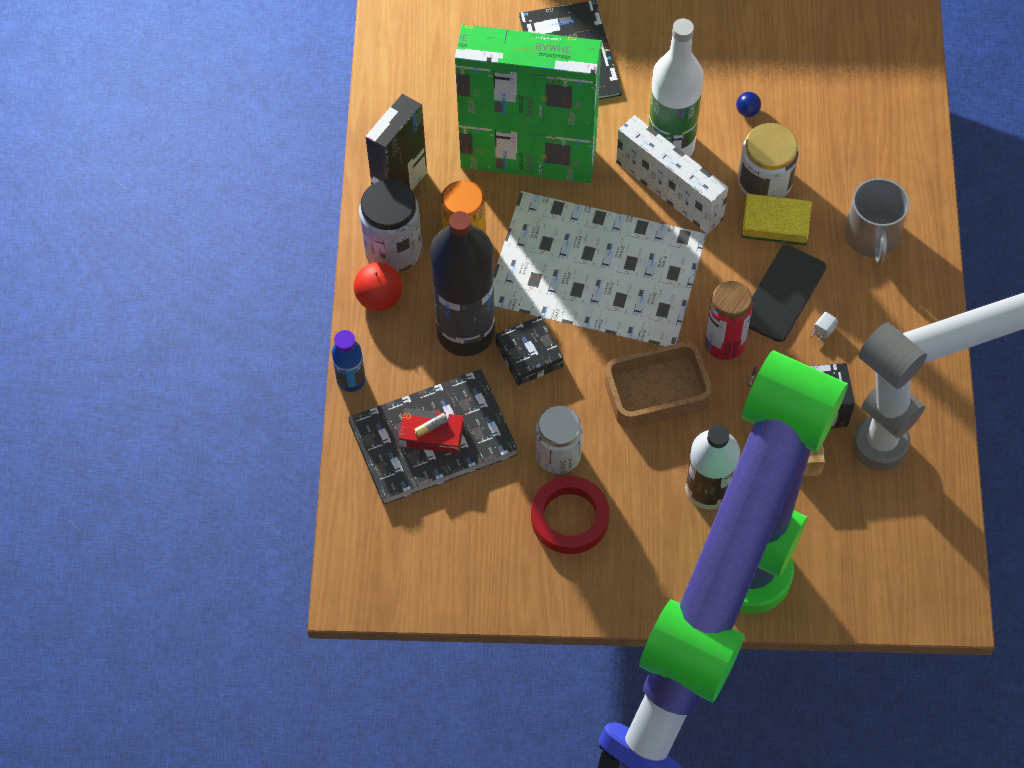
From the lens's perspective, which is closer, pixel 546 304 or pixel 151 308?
pixel 546 304

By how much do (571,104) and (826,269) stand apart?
471 millimetres

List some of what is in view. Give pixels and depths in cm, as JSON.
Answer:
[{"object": "jar", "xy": [558, 439], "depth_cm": 293.0}, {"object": "bottle", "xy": [711, 467], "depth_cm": 287.7}]

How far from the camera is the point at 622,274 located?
10.409ft

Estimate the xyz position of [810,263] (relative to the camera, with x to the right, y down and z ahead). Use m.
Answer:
(0.456, -0.184, 3.170)

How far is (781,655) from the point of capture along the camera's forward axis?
3612 millimetres

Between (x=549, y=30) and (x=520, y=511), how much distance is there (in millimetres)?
854

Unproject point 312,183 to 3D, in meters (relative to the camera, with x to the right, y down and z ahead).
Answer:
(-0.392, -0.393, 4.074)

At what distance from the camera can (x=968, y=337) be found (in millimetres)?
2746

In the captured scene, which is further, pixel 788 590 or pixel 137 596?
pixel 137 596

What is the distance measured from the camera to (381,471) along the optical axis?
9.841ft

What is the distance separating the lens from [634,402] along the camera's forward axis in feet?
10.062

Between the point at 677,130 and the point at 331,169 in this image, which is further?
the point at 331,169

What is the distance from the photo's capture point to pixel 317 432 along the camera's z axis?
3820 mm

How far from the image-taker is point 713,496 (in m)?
2.949

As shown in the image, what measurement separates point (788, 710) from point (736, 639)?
1.151m

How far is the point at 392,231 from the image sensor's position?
307.3cm

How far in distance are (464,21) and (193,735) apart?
129.2cm
